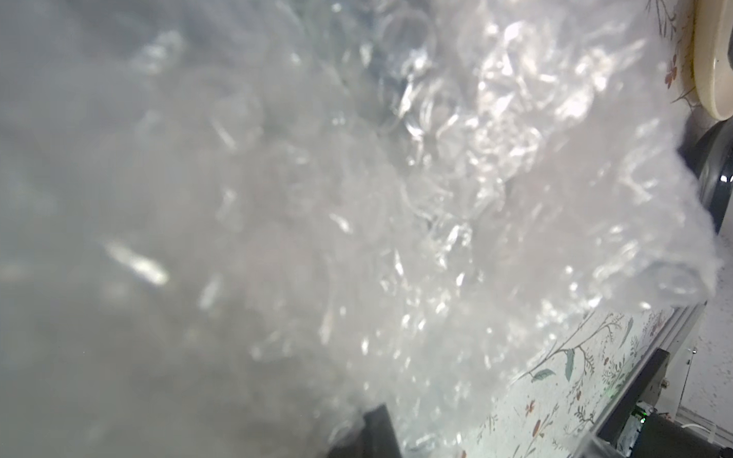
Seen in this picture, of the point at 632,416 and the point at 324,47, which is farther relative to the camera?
the point at 632,416

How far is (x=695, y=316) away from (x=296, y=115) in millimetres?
608

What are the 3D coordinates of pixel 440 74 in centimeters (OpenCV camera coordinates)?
(1.6, -3.2, 7.5)

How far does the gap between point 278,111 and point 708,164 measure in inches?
13.27

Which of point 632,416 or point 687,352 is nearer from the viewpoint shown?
point 632,416

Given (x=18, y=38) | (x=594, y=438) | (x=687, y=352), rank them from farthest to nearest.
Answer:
1. (x=687, y=352)
2. (x=594, y=438)
3. (x=18, y=38)

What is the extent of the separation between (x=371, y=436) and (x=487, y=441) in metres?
0.130

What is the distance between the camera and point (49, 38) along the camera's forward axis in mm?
52

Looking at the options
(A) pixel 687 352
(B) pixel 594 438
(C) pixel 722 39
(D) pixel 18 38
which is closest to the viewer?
(D) pixel 18 38

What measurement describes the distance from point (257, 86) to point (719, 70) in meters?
0.312

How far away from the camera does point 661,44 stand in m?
0.182

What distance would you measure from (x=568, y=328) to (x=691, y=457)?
0.223 meters

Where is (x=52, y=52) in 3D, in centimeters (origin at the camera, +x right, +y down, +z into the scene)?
(-4.7, -2.5, 5.3)

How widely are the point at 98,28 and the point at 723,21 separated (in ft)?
1.065

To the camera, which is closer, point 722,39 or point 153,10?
point 153,10

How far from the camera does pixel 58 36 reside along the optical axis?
53 millimetres

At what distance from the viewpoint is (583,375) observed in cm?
24.7

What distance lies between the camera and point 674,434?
0.302 m

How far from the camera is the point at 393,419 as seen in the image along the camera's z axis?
11.0 cm

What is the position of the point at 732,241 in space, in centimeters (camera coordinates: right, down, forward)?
(50.2, 1.6, 45.5)

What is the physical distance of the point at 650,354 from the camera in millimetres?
357

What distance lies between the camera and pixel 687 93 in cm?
22.3

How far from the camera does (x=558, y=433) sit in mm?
242
